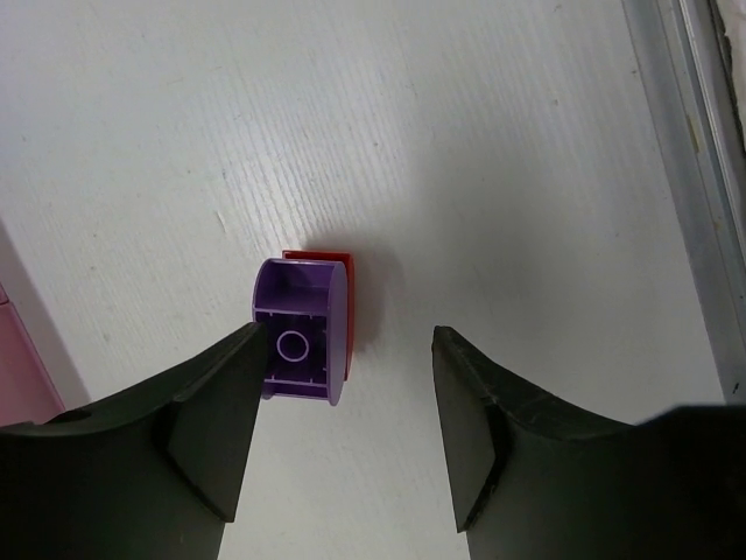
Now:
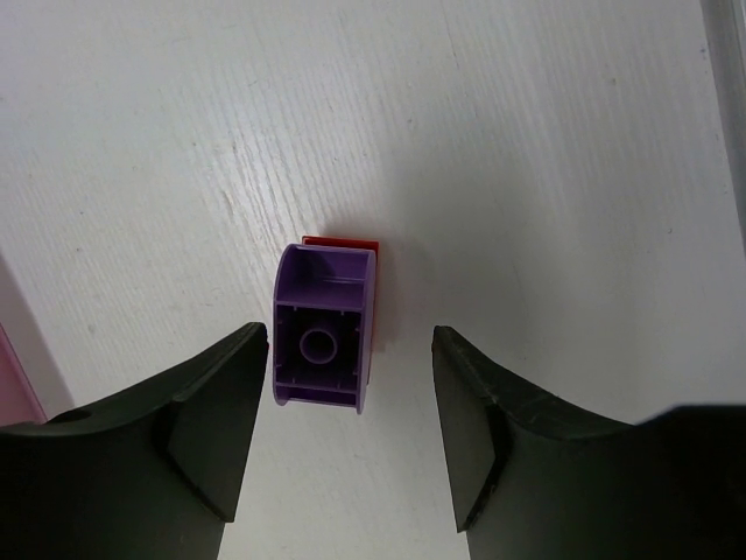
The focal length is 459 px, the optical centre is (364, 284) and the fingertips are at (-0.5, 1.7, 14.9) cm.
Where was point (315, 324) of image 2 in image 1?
[289, 327]
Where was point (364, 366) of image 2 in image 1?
[333, 363]
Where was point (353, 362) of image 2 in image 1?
[323, 359]
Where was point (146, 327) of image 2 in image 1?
[153, 334]
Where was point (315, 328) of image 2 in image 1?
[289, 330]
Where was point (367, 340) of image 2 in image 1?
[339, 339]
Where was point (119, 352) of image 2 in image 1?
[130, 357]
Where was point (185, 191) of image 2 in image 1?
[183, 214]
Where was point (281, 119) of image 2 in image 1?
[263, 147]
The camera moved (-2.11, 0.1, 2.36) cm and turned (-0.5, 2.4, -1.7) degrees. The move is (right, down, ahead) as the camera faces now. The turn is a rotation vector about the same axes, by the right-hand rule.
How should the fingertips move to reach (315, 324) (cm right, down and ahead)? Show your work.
Same point in image 1: (289, 327)
Lens distortion: small
Without the rotation = (289, 327) rotated by (0.5, -2.4, 1.7) degrees = (268, 321)
Parallax in x = 268 − 315 = -47 px
Pixels from centre = 268 − 364 = -96 px
Depth = (focal length × move right − pixels from centre × move ahead) / parallax = (459 × (-2.11) − (-96) × 2.36) / (-47) = (-968.49 − (-226.56)) / (-47) = -741.93 / (-47) = 15.8 cm
Right of the camera = (x − centre x) × depth / focal length = (315 − 364) × 15.8 / 459 = -1.7 cm
Down from the camera = (y − centre y) × depth / focal length = (324 − 284) × 15.8 / 459 = 1.4 cm
From the fingertips = (right, down, depth) − fingertips = (-1.7, 1.4, 15.8) − (-0.5, 1.7, 14.9) = (-1.2, -0.3, 0.9) cm
Is that point where the fingertips would close? maybe
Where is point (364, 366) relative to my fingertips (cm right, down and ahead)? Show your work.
Same point in image 1: (333, 363)
Lens distortion: small
Without the rotation = (333, 363) rotated by (0.5, -2.4, 1.7) degrees = (311, 358)
Parallax in x = 311 − 364 = -53 px
Pixels from centre = 311 − 364 = -53 px
Depth = (focal length × move right − pixels from centre × move ahead) / parallax = (459 × (-2.11) − (-53) × 2.36) / (-53) = (-968.49 − (-125.08)) / (-53) = -843.41 / (-53) = 15.9 cm
Right of the camera = (x − centre x) × depth / focal length = (364 − 364) × 15.9 / 459 = 0.0 cm
Down from the camera = (y − centre y) × depth / focal length = (366 − 284) × 15.9 / 459 = 2.8 cm
From the fingertips = (right, down, depth) − fingertips = (0.0, 2.8, 15.9) − (-0.5, 1.7, 14.9) = (0.5, 1.1, 1.0) cm
Is that point where the fingertips would close? maybe
